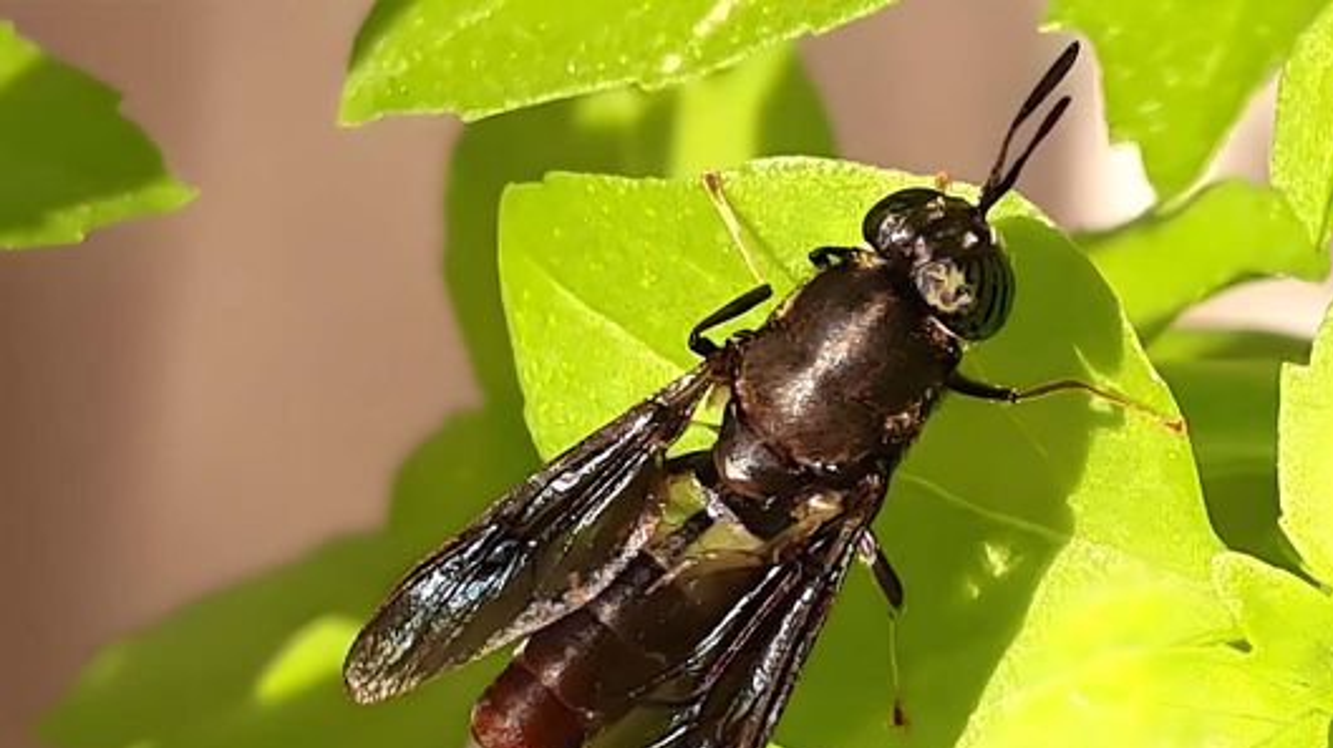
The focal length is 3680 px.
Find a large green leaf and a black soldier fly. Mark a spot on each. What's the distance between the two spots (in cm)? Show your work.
Large green leaf: at (956, 482), depth ≈ 7.9 cm
Black soldier fly: at (709, 545), depth ≈ 8.7 cm
Offset in the image plane ≈ 0.6 cm
Depth offset = 8.7 - 7.9 = 0.8 cm
Distance = sqrt(offset in the image plane^2 + depth offset^2) = sqrt(0.6^2 + 0.8^2) = 1.0 cm
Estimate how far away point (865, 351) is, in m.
0.085
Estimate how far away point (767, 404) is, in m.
0.086
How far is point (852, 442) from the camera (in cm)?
8.4
